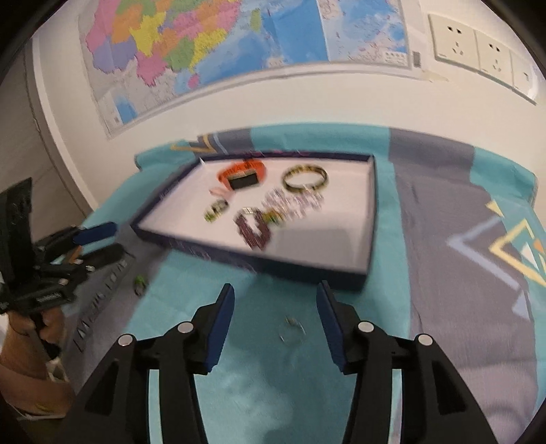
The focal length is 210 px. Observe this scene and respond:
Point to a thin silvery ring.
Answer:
[292, 330]

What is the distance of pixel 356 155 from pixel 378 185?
0.162ft

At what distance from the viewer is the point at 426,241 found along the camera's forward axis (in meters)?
0.167

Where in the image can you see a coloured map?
(205, 44)

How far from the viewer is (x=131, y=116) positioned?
17.37 inches

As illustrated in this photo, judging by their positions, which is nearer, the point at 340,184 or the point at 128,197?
the point at 340,184

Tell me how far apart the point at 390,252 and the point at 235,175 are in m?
0.216

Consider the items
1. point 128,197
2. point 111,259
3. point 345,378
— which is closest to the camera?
point 345,378

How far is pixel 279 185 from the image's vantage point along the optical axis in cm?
27.6

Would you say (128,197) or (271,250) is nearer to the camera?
(271,250)

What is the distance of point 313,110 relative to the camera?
1.027ft

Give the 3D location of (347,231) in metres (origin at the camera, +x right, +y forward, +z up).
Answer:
(0.073, 0.199, 0.005)

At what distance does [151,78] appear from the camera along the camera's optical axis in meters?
0.336

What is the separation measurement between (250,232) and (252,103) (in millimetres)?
273

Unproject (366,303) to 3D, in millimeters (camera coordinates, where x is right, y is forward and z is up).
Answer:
(71, 145, -52)

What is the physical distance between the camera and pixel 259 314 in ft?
0.523

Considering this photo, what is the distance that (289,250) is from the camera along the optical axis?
19.7 centimetres

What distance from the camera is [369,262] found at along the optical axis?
136mm

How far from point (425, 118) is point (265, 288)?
0.356 metres
